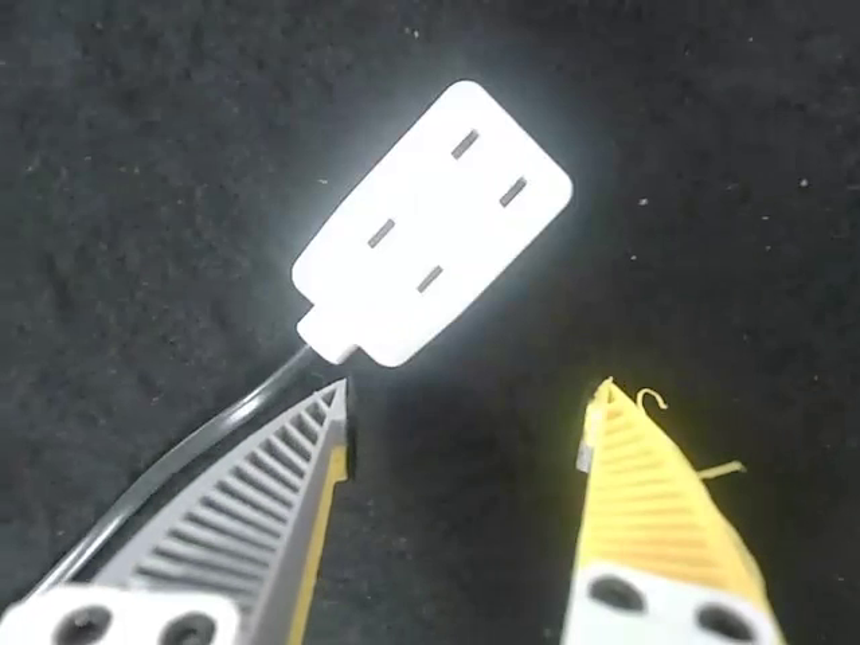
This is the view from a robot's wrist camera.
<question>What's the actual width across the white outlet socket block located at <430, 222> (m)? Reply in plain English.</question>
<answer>About 0.032 meters.</answer>
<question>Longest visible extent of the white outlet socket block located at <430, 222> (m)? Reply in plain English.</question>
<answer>I'd guess 0.059 meters.</answer>
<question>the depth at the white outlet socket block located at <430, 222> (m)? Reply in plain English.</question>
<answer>Roughly 0.119 meters.</answer>
